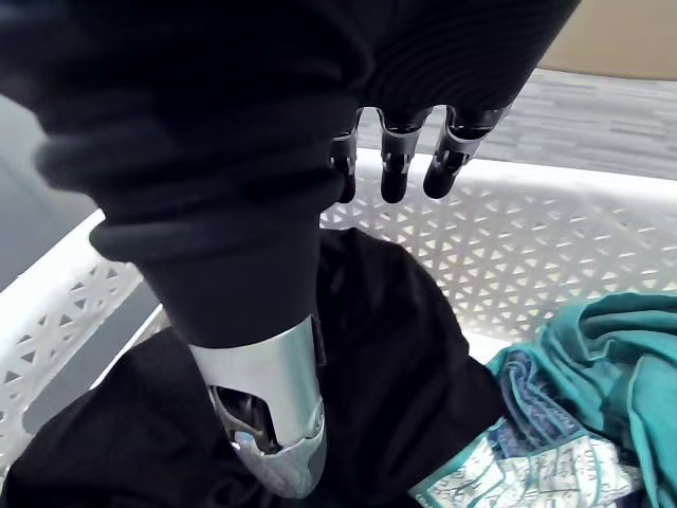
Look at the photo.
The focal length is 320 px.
Pixel (648, 48) is how far from the camera? Round it.
20 cm
I need to know which is nearer the camera, pixel (440, 72) or pixel (78, 404).
Pixel (440, 72)
how far pixel (39, 26) from pixel (304, 461)
Round it.
9 cm
Which is more close to camera, pixel (304, 461) or pixel (39, 26)?
Pixel (39, 26)
Where along the depth axis is pixel (51, 143), counting from the camera? Round it.
4 cm
